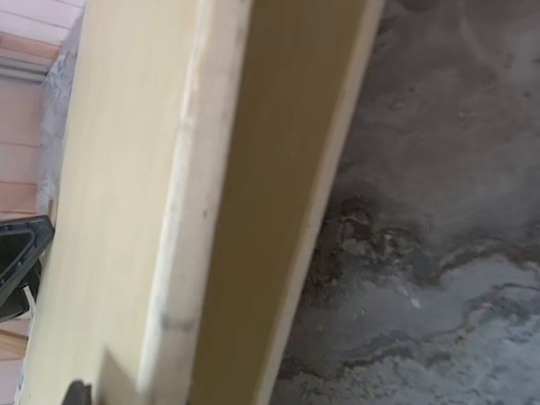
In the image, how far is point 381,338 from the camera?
0.213 m

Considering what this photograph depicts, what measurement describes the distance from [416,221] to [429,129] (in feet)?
0.112

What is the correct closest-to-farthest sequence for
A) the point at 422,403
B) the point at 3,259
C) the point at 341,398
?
the point at 422,403 → the point at 341,398 → the point at 3,259

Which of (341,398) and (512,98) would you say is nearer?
(512,98)

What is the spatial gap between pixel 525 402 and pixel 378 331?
0.051 meters

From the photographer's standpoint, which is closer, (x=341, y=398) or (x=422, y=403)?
(x=422, y=403)

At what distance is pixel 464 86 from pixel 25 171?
75.6 cm

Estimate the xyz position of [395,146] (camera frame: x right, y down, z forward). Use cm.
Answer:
(4.8, -2.3, 20.7)

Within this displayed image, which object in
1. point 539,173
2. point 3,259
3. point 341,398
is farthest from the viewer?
point 3,259

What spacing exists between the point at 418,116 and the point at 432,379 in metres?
0.095

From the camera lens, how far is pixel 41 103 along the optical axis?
0.748m

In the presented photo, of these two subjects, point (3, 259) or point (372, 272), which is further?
point (3, 259)

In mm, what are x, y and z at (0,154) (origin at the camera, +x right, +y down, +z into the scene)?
(-498, -80, 694)

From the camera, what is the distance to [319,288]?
23.7 cm

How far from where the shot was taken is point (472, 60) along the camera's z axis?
18.6cm

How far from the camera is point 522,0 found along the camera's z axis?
0.174 meters

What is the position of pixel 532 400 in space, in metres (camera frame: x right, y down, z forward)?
(0.076, 0.057, 0.175)

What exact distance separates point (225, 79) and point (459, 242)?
15.0 centimetres

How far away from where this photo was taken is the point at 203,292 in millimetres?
63

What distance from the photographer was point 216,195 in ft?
0.204

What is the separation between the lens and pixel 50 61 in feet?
2.266

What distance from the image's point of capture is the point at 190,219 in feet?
0.199

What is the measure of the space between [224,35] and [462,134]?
0.148 meters
